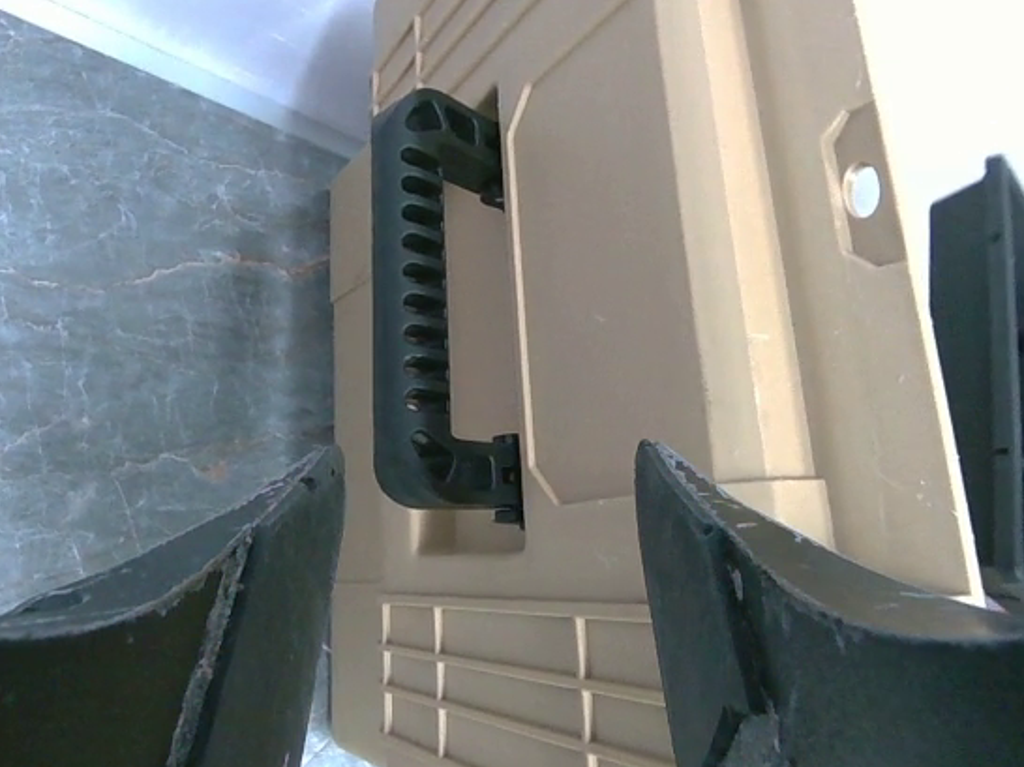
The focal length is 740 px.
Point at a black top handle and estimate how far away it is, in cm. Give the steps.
Location: (432, 143)
Endpoints: (431, 90), (448, 506)
Size in the image = √((448 - 431)² + (506 - 90)²) = 416 px
Physical size ≈ 13.7 cm
Distance from the camera = focal length · physical size / size in the image = 740 · 13.7 / 416 = 24.4 cm
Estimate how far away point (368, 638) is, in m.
0.435
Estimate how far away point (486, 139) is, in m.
0.265
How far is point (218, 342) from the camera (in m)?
0.494
